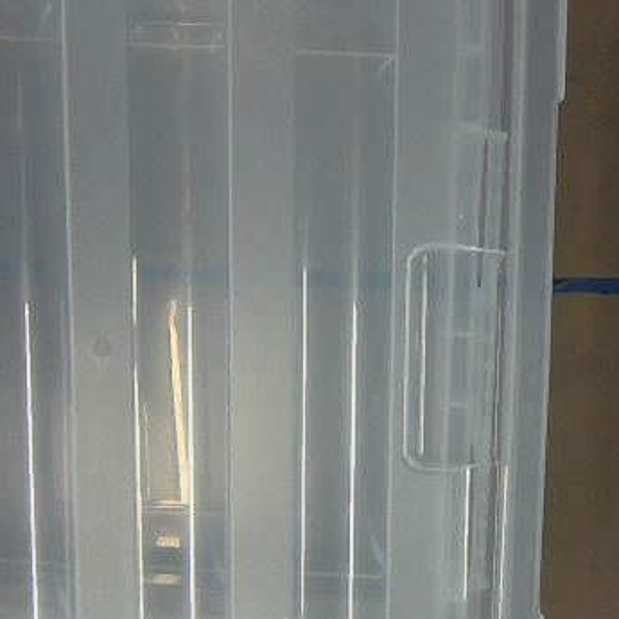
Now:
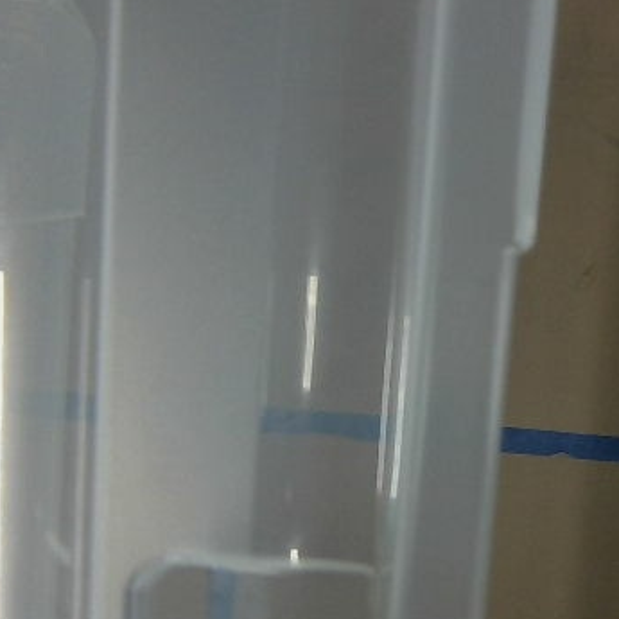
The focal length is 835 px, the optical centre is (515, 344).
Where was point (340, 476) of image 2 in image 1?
[592, 319]
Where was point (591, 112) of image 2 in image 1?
out of view
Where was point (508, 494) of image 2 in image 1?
out of view
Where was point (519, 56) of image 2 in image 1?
out of view
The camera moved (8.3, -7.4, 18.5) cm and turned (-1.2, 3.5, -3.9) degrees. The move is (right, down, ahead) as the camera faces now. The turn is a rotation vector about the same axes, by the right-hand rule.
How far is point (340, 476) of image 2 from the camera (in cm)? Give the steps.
In image 1: (592, 319)
Lens distortion: small
Without the rotation = (592, 319) rotated by (1.2, -3.5, 3.9) degrees = (543, 305)
Parallax in x = 543 - 340 = 203 px
Pixels from centre = 543 - 515 = 28 px
Depth = (focal length * move right - pixels from centre * move ahead) / parallax = (835 * 8.3 - 28 * 18.5) / 203 = (6930.5 - 518) / 203 = 6412.5 / 203 = 31.6 cm
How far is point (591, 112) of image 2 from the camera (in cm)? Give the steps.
In image 1: out of view, so can't triangulate
Estimated depth ~ 30.4 cm
